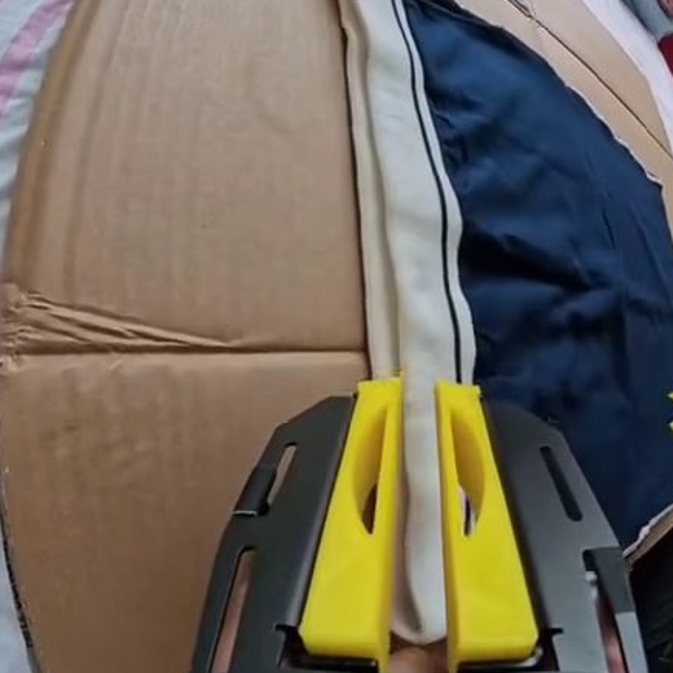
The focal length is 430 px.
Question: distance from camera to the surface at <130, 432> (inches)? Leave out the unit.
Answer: 11.9

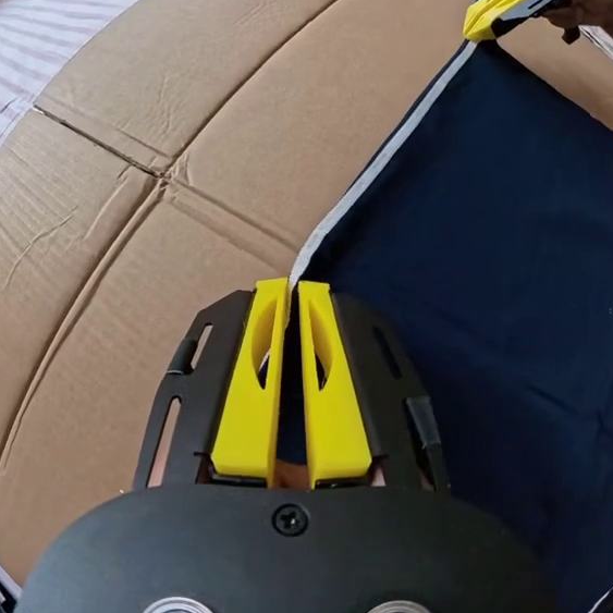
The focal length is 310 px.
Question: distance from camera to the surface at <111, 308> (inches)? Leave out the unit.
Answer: 15.6

